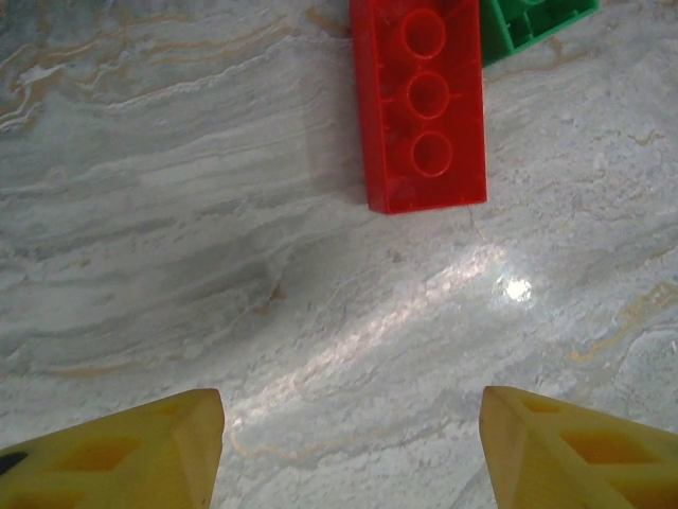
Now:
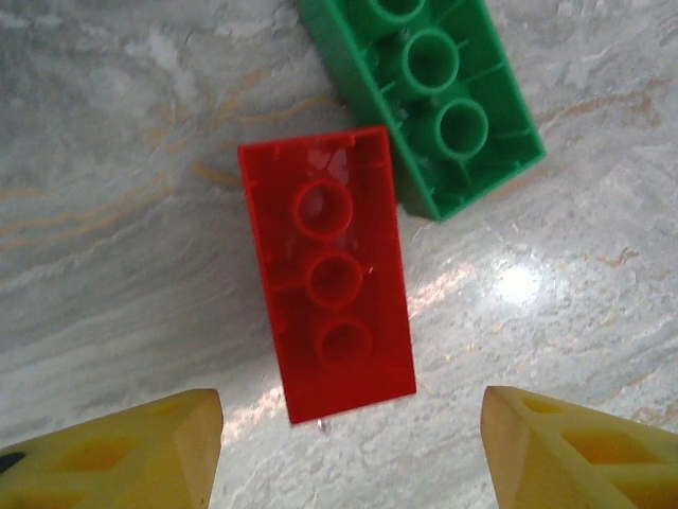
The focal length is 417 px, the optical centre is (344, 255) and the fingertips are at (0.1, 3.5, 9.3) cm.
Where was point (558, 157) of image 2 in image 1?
[599, 40]
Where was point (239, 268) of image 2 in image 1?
[338, 105]
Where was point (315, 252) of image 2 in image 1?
[414, 70]
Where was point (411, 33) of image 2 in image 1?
out of view
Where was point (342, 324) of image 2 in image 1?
[431, 134]
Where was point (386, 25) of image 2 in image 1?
out of view
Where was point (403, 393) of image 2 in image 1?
[475, 201]
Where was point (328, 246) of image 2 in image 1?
[425, 66]
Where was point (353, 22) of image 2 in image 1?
out of view
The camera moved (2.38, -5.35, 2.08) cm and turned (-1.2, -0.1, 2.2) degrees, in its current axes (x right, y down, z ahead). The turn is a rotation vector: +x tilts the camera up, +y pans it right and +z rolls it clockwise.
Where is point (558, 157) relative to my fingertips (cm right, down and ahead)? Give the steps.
Same point in image 1: (599, 40)
Lens distortion: small
With the camera's turn undone = (599, 40) rotated by (1.2, 0.1, -2.2) degrees = (594, 19)
Parallax in y = 19 − 157 = -138 px
Pixels from centre = 19 − 255 = -236 px
Depth = (focal length × move down − pixels from centre × move ahead) ÷ parallax = (417 × (-5.35) − (-236) × 2.08) ÷ (-138) = (-2230.95 − (-490.88)) ÷ (-138) = -1740.07 ÷ (-138) = 12.6 cm
Right of the camera = (x − centre x) × depth ÷ focal length = (558 − 344) × 12.6 ÷ 417 = 6.5 cm
Down from the camera = (y − centre y) × depth ÷ focal length = (157 − 255) × 12.6 ÷ 417 = -3.0 cm
From the fingertips = (right, down, depth) − fingertips = (6.5, -3.0, 12.6) − (0.1, 3.5, 9.3) = (6.4, -6.5, 3.3) cm
Between the fingers? no
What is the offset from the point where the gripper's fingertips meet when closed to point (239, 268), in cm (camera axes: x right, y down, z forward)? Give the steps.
Same point in image 1: (338, 105)
Lens distortion: small
With the camera's turn undone = (338, 105) rotated by (1.2, 0.1, -2.2) degrees = (333, 95)
Parallax in y = 95 − 268 = -173 px
Pixels from centre = 95 − 255 = -160 px
Depth = (focal length × move down − pixels from centre × move ahead) ÷ parallax = (417 × (-5.35) − (-160) × 2.08) ÷ (-173) = (-2230.95 − (-332.8)) ÷ (-173) = -1898.15 ÷ (-173) = 11.0 cm
Right of the camera = (x − centre x) × depth ÷ focal length = (239 − 344) × 11.0 ÷ 417 = -2.8 cm
Down from the camera = (y − centre y) × depth ÷ focal length = (268 − 255) × 11.0 ÷ 417 = 0.3 cm
From the fingertips = (right, down, depth) − fingertips = (-2.8, 0.3, 11.0) − (0.1, 3.5, 9.3) = (-2.9, -3.2, 1.7) cm
Between the fingers? no
